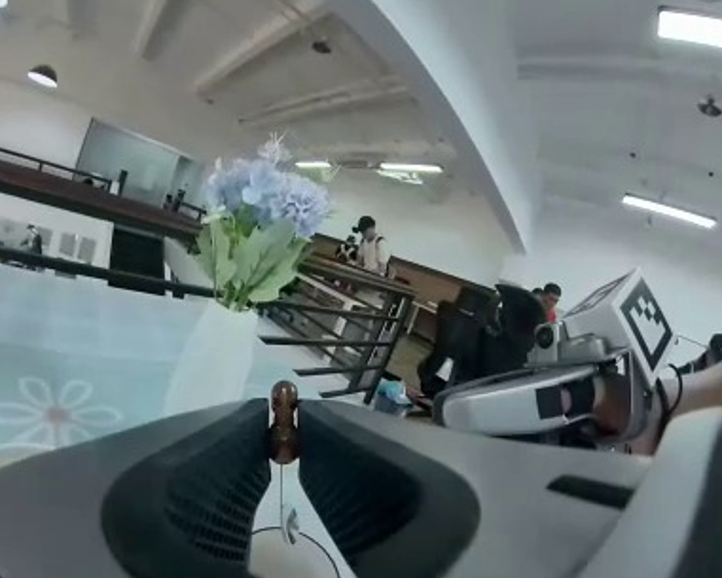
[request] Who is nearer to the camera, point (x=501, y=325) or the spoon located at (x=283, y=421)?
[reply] the spoon located at (x=283, y=421)
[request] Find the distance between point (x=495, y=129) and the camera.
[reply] 2375 mm
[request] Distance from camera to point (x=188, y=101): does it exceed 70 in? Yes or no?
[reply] yes
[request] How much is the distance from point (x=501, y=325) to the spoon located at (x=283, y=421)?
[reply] 1110 mm
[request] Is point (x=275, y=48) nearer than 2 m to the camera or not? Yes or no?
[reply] no
